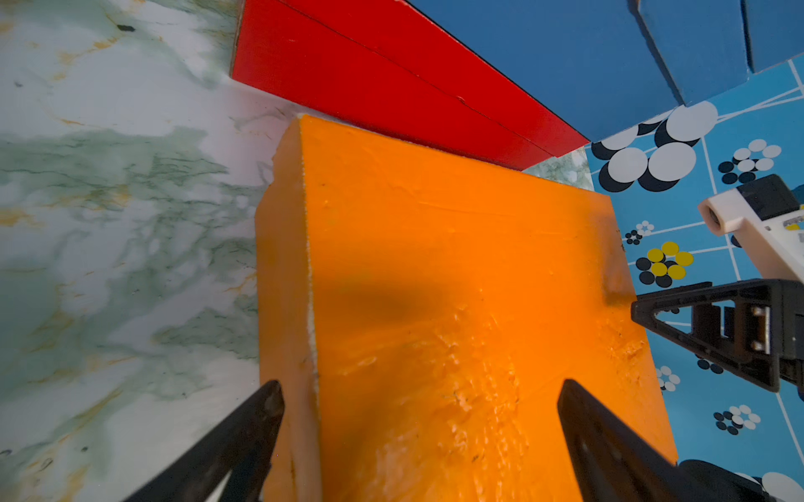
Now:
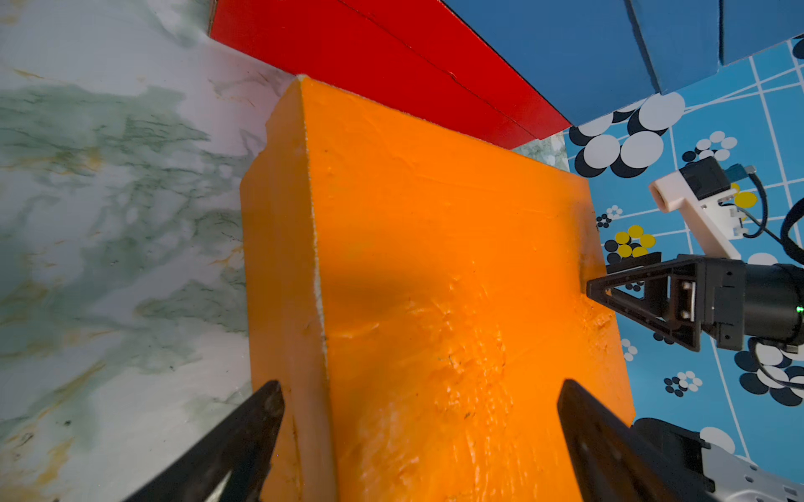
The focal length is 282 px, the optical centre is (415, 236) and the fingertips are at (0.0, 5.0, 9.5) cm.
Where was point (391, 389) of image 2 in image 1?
[389, 429]
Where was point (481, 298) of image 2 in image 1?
[491, 328]
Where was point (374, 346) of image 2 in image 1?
[370, 383]
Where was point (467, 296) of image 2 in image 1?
[475, 326]
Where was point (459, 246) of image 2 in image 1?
[466, 274]
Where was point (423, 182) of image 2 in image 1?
[426, 209]
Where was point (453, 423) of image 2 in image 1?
[459, 467]
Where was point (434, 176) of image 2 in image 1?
[438, 203]
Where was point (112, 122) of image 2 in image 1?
[140, 160]
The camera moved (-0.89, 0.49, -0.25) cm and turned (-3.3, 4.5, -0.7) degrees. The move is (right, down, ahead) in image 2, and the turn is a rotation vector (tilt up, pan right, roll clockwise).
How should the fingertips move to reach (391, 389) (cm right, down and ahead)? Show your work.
In image 1: (389, 429)
Lens distortion: small
Corrected for the turn = (389, 429) rotated by (3.3, -4.5, 0.7) degrees = (366, 407)
Parallax in x = 366 − 391 = -25 px
Pixels from centre = 366 − 415 = -49 px
Depth = (focal length × move right − pixels from centre × move ahead) ÷ parallax = (282 × (-0.89) − (-49) × (-0.25)) ÷ (-25) = (-250.98 − 12.25) ÷ (-25) = -263.23 ÷ (-25) = 10.5 cm
Right of the camera ≈ -0.9 cm
Down from the camera ≈ 5.3 cm
Offset = (right, down, depth) − fingertips = (-0.9, 5.3, 10.5) − (0.0, 5.0, 9.5) = (-0.9, 0.3, 1.0) cm
Would the fingertips close on that exact spot? maybe
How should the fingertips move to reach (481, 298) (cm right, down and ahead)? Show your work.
In image 1: (491, 328)
Lens distortion: small
Corrected for the turn = (491, 328) rotated by (3.3, -4.5, 0.7) degrees = (466, 310)
Parallax in x = 466 − 481 = -15 px
Pixels from centre = 466 − 415 = 51 px
Depth = (focal length × move right − pixels from centre × move ahead) ÷ parallax = (282 × (-0.89) − 51 × (-0.25)) ÷ (-15) = (-250.98 − (-12.75)) ÷ (-15) = -238.23 ÷ (-15) = 15.9 cm
Right of the camera ≈ 3.7 cm
Down from the camera ≈ 3.3 cm
Offset = (right, down, depth) − fingertips = (3.7, 3.3, 15.9) − (0.0, 5.0, 9.5) = (3.7, -1.7, 6.4) cm
Would the fingertips close on that exact spot? no
